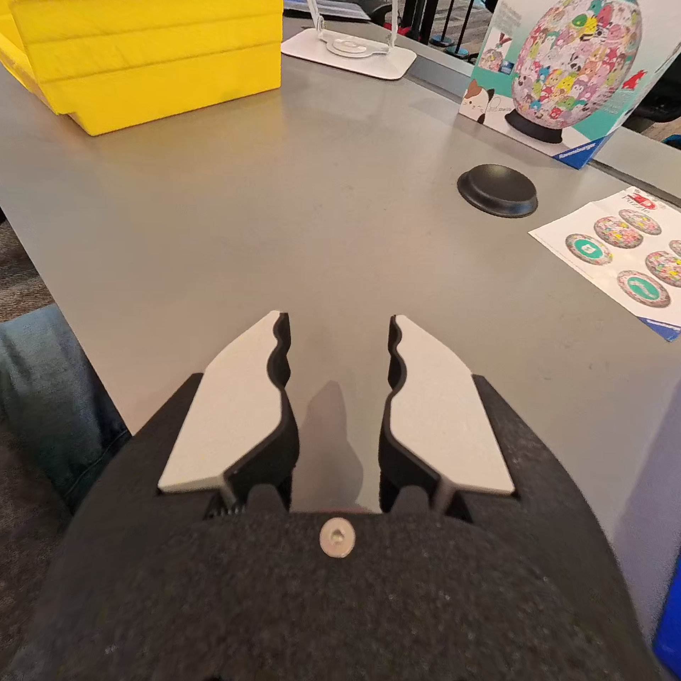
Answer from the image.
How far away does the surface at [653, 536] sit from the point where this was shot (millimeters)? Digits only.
159

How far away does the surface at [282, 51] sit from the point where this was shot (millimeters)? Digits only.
491

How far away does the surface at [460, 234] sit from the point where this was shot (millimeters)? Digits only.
285

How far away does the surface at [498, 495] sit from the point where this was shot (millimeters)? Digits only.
60

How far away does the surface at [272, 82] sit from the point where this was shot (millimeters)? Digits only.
407

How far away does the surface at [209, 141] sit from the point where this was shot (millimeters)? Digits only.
332

